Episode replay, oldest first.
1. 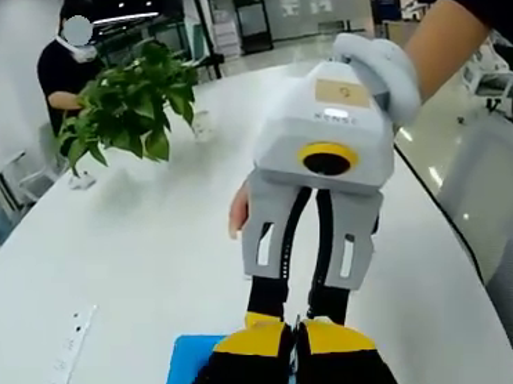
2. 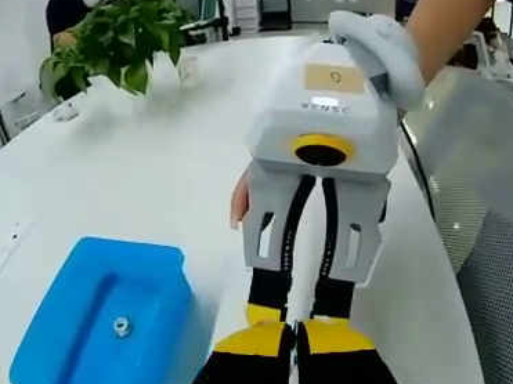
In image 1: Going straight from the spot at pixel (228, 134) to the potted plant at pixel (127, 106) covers 14.8 in.
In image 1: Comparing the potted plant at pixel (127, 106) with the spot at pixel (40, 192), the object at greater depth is the spot at pixel (40, 192).
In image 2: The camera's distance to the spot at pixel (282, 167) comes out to 6.7 in.
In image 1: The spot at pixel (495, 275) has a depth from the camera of 11.2 in.
